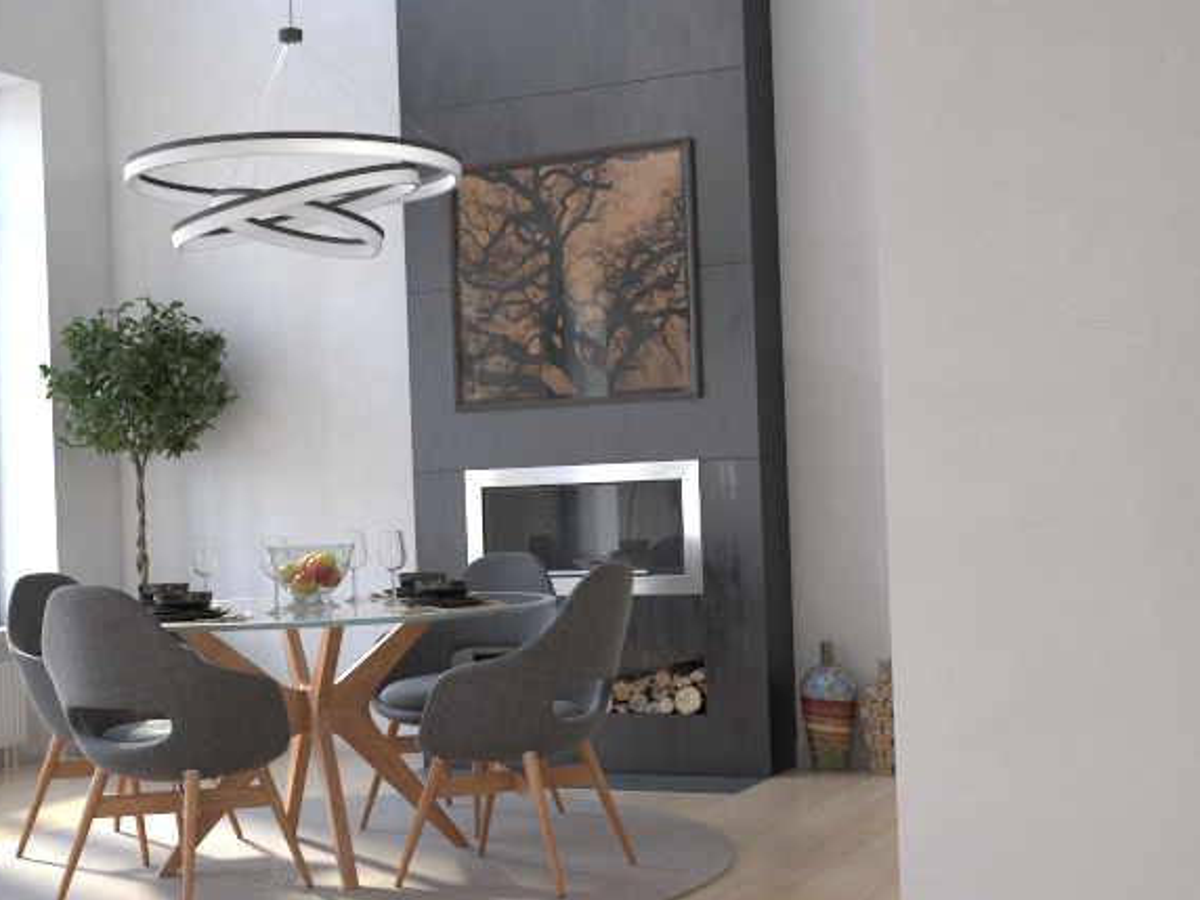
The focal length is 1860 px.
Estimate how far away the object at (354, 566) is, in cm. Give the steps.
Opposite edges: (355, 530), (358, 603)
Actual size ≈ 23.2 cm
Size in pixels = √((358 - 355)² + (603 - 530)²) = 73 px
Depth = focal length · actual size / size in pixels = 1860 · 23.2 / 73 = 591.1 cm
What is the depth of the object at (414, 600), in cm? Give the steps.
Opposite edges: (366, 597), (478, 597)
Actual size ≈ 36.0 cm
Size in pixels = 478 - 366 = 112 px
Depth = focal length · actual size / size in pixels = 1860 · 36.0 / 112 = 597.9 cm
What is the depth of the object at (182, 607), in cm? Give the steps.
Opposite edges: (150, 613), (226, 606)
Actual size ≈ 21.0 cm
Size in pixels = √((226 - 150)² + (613 - 606)²) = 76 px
Depth = focal length · actual size / size in pixels = 1860 · 21.0 / 76 = 513.9 cm
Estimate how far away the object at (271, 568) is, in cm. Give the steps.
Opposite edges: (279, 534), (274, 614)
Actual size ≈ 22.6 cm
Size in pixels = √((279 - 274)² + (614 - 534)²) = 80 px
Depth = focal length · actual size / size in pixels = 1860 · 22.6 / 80 = 525.5 cm
